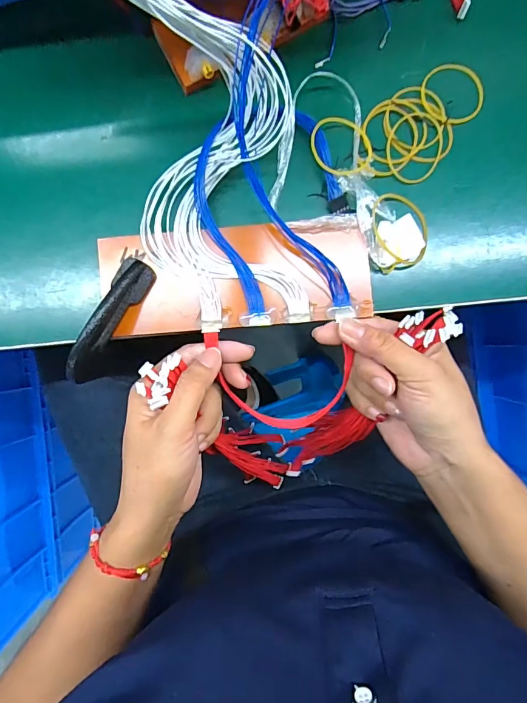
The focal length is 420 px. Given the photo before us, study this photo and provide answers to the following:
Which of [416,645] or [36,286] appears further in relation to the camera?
[36,286]

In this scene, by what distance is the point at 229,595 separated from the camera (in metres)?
0.255

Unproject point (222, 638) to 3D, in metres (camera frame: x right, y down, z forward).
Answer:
(-0.021, 0.151, 0.222)

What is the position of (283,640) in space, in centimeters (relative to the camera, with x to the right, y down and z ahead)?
(1.0, 14.9, 21.9)

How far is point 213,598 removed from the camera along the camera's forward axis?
0.257 metres

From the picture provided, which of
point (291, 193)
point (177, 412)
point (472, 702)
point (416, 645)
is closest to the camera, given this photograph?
point (472, 702)

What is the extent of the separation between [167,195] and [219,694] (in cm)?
29.9

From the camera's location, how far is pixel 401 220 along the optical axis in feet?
0.984

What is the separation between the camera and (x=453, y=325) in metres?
0.285

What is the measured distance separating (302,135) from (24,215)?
0.219 m

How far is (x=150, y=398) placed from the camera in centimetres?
28.5

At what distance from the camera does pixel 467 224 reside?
0.308 metres

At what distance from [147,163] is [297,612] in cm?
32.4

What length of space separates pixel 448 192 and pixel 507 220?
4.7 cm

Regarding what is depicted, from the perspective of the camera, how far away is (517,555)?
29.9cm

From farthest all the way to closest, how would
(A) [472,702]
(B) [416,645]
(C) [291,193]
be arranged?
1. (C) [291,193]
2. (B) [416,645]
3. (A) [472,702]

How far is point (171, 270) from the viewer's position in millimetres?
308

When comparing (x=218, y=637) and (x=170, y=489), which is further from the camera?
(x=170, y=489)

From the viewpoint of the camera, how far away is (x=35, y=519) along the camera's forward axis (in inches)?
31.90

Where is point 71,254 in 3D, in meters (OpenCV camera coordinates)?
(-0.147, -0.074, 0.325)

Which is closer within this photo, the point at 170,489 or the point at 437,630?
the point at 437,630

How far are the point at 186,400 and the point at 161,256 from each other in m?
0.107

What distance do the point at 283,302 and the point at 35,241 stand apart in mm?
196
